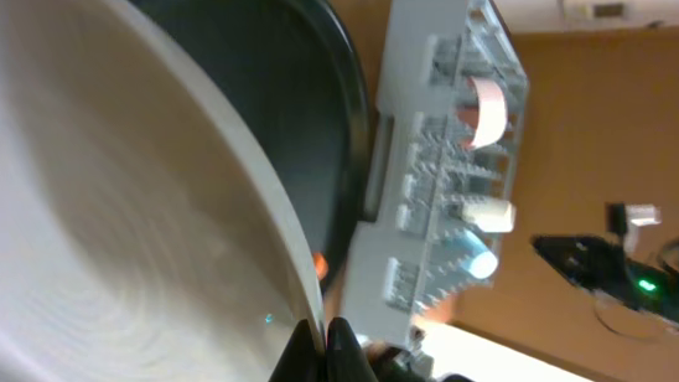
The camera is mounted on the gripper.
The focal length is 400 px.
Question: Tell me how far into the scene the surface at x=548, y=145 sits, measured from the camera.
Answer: 39.5 inches.

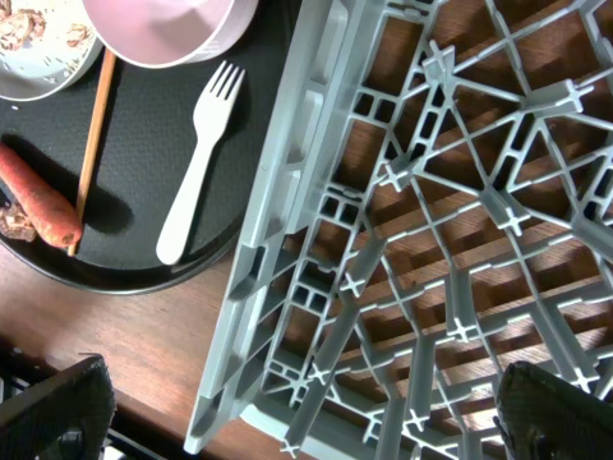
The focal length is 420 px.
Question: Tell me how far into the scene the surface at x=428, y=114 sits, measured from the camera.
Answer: 9.7 inches.

